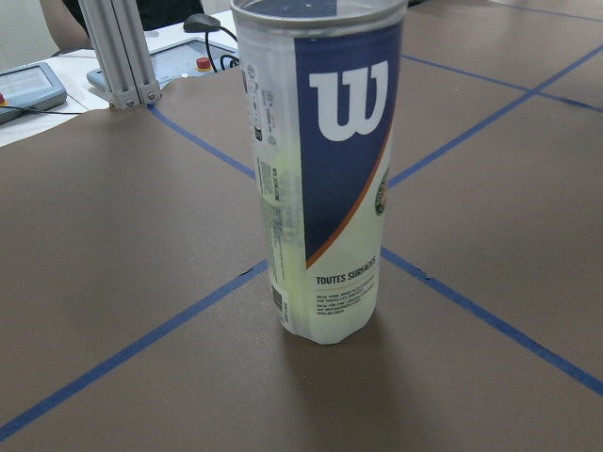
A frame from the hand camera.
- Based on this photo, what's the distance between the surface at 589,57 and the surface at 547,342?
- About 23.5 in
- Which one is closer up, the surface at 129,160 or the surface at 547,342?
- The surface at 547,342
- What distance separates the surface at 589,57 from the camera?
- About 27.1 in
- Which is nearer in depth, the surface at 554,357 or the surface at 500,161?
- The surface at 554,357
- From the camera, how far is the surface at 451,216?
- About 15.9 in
